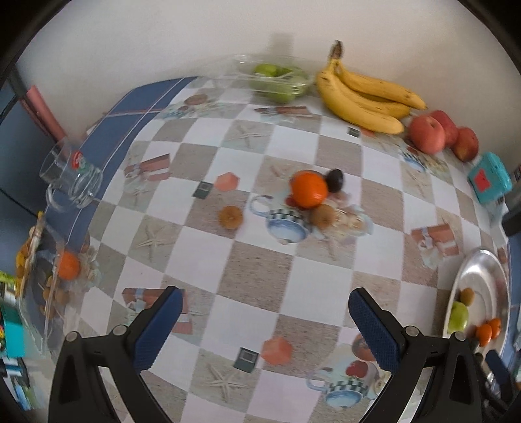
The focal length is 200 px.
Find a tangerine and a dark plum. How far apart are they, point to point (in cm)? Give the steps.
Tangerine: pixel (308, 189), depth ≈ 20.2 cm
Dark plum: pixel (334, 180), depth ≈ 21.5 cm
Gap across the image ≈ 3.8 cm
Depth gap = 21.5 − 20.2 = 1.3 cm
Total distance = √(gap across the image² + depth gap²) = √(3.8² + 1.3²) = 4.0 cm
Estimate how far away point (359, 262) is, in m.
0.201
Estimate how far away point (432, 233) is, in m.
0.205
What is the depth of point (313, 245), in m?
0.212
